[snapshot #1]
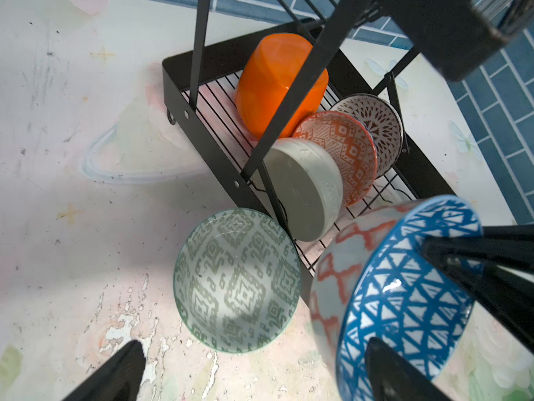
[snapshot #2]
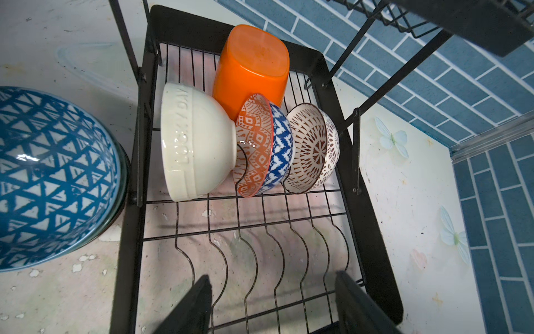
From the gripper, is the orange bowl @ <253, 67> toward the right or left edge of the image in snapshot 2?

Left

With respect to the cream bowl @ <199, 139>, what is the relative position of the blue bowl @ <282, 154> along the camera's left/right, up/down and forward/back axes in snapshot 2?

Right: 2.8 inches; down: 0.3 inches; forward: 1.4 inches

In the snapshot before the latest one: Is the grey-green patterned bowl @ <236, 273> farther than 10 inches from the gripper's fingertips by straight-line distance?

No

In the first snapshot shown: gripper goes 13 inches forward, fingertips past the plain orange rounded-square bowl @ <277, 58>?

Yes

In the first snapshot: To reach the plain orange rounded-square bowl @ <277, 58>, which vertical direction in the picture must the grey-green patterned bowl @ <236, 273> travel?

Up

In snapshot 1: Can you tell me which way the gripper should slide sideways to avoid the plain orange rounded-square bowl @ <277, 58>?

Left

